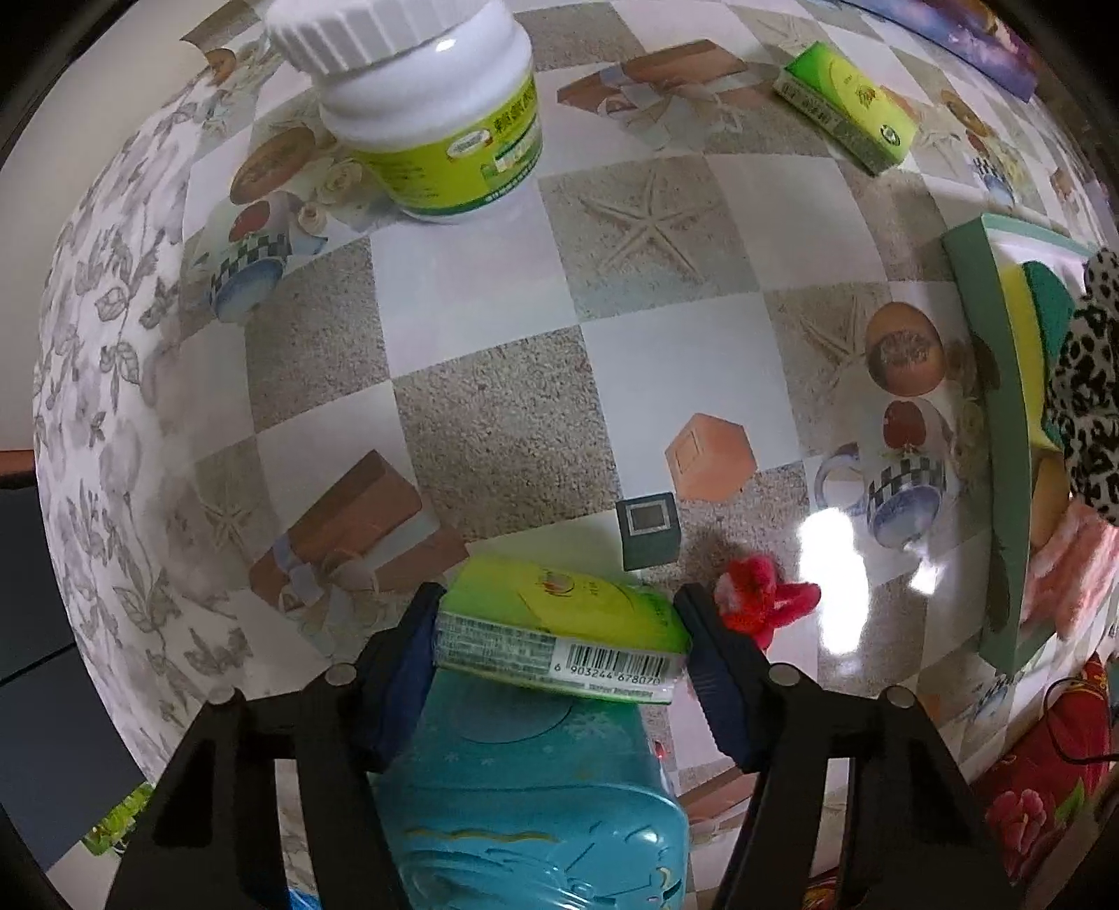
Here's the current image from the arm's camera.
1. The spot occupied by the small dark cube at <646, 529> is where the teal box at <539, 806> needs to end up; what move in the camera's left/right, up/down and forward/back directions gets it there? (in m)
right: 0.033 m, then up: 0.046 m, then forward: 0.076 m
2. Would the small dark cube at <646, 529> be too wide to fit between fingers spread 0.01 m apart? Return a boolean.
true
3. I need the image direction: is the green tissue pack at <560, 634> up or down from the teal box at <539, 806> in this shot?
up
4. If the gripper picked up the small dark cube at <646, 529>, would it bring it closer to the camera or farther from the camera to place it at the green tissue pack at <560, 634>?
closer
